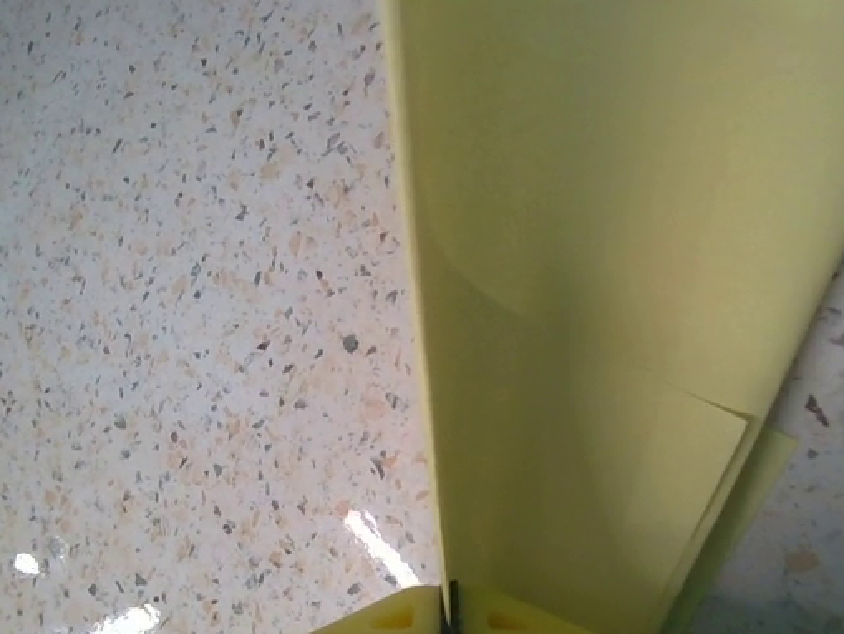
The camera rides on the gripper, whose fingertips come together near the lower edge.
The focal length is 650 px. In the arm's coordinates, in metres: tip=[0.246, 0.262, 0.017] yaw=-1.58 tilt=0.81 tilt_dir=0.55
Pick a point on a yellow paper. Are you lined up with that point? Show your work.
Yellow paper: pixel (642, 160)
Spot straight below the gripper: (486, 613)
Offset right in the image: about 0.030 m
Offset up in the image: about 0.066 m
Image right, in the arm's axes = (cos(yaw), sin(yaw)) = (cos(-1.58), sin(-1.58)) = (-0.009, -1.000)
Image up, in the arm's axes = (-sin(yaw), cos(yaw)) = (1.000, -0.009)
Move = offset right * image right + offset up * image up = 0.030 * (-0.009, -1.000) + 0.066 * (1.000, -0.009) = (0.066, -0.031) m
New position = tip + move = (0.246, 0.262) + (0.066, -0.031) = (0.312, 0.231) m
Distance to move = sqrt(0.066^2 + (-0.031)^2) = 0.073 m
Lined up (within 0.02 m)? 0.073 >= 0.02, so no
